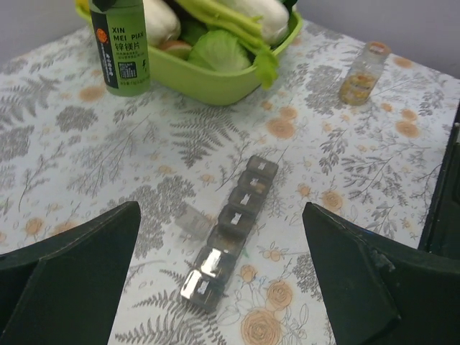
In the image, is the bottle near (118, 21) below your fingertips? No.
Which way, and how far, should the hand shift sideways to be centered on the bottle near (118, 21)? 0.098 m left, approximately.
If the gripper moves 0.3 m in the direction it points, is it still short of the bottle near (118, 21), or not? No.
